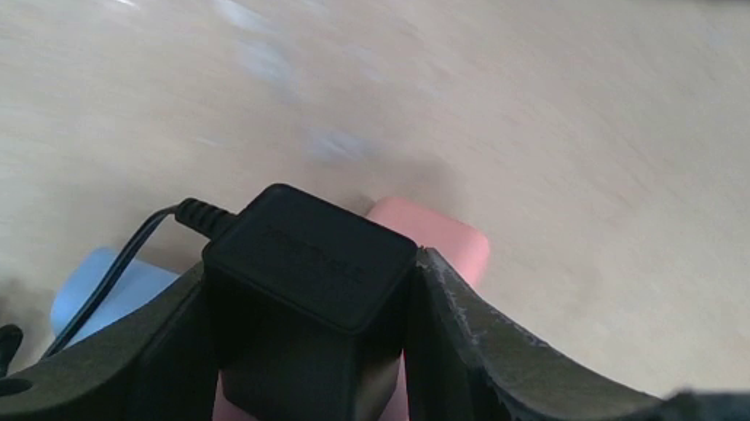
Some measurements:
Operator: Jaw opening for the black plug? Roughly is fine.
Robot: 4 cm
